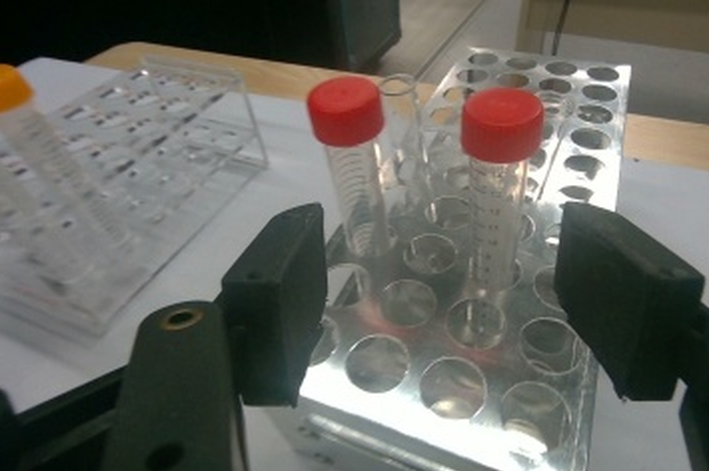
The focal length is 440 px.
Operator: Report the depth value at the orange cap at (10, 90).
Robot: Maybe 16.6 centimetres.
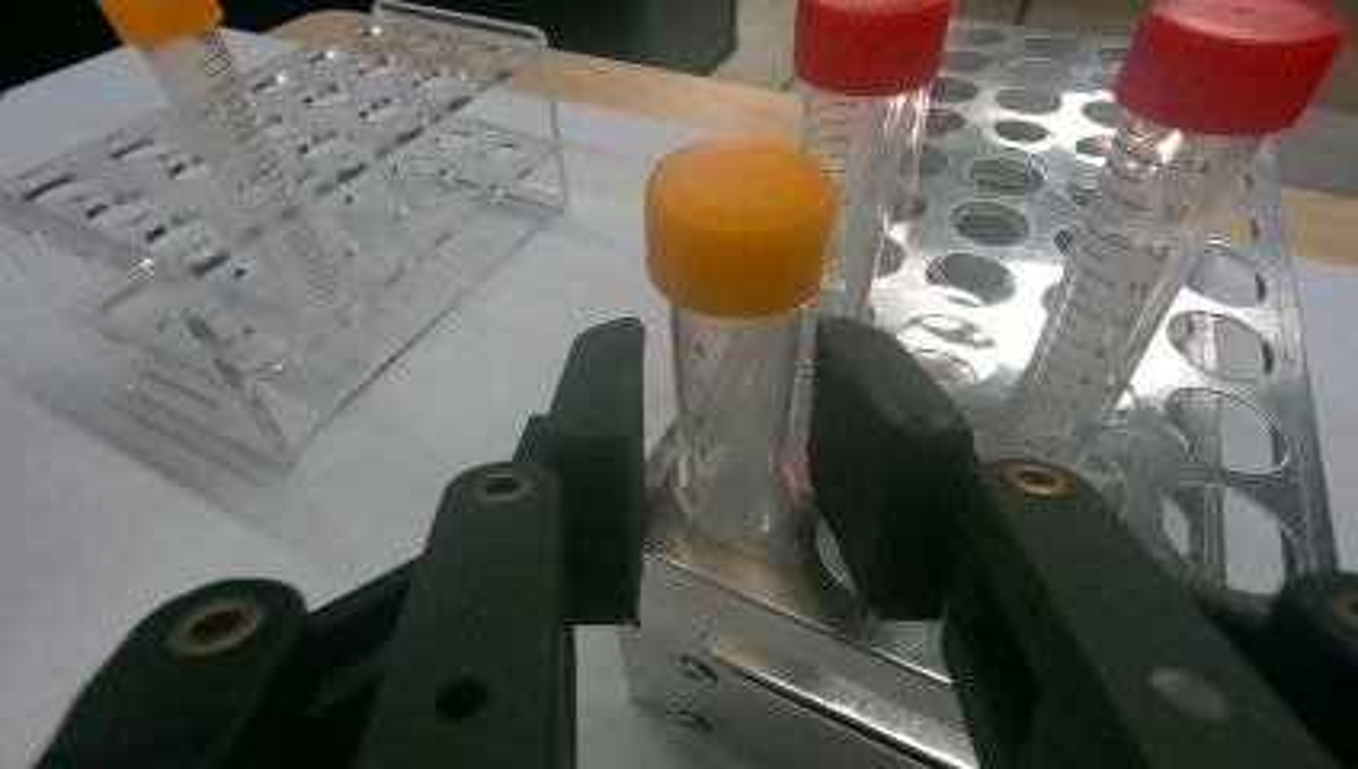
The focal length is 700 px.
Operator: Report the depth value at the red cap at (869, 40).
Robot: Maybe 9.1 centimetres.
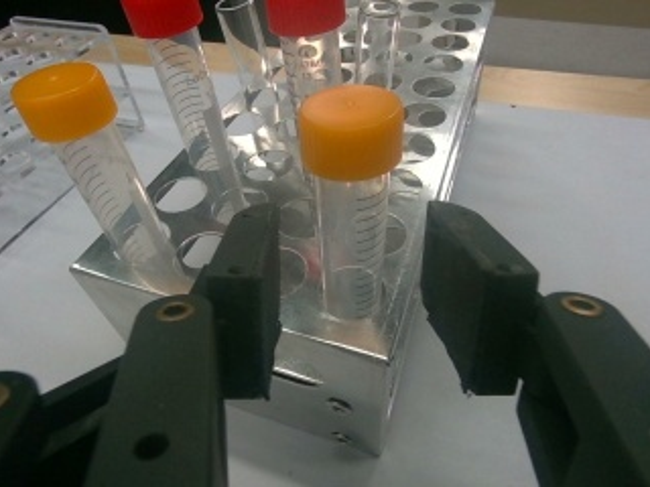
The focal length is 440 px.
Operator: Report the depth value at the orange-capped tube at (352, 114).
Robot: Maybe 8.1 centimetres.
